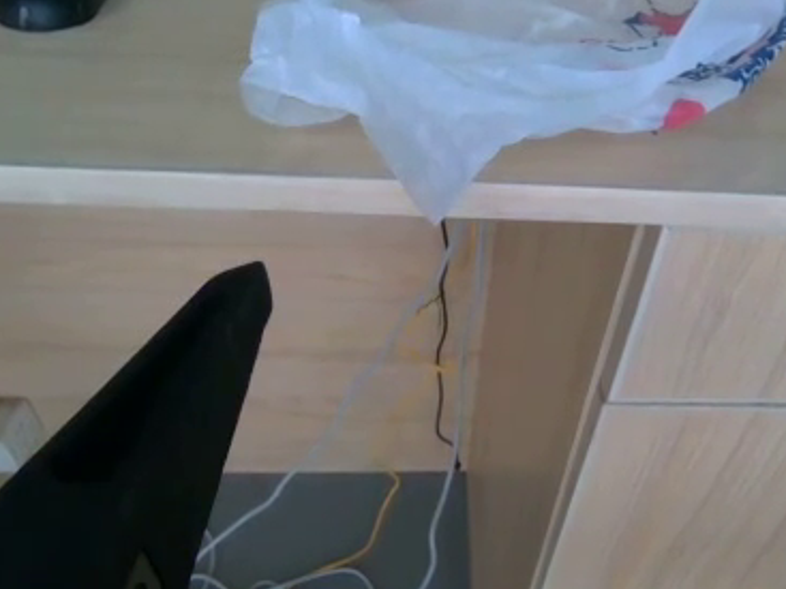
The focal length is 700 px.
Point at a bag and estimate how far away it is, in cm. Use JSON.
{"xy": [500, 65], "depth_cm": 24.9}
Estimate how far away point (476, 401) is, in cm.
95.4
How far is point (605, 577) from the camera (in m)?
0.519
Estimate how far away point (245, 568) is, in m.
1.065
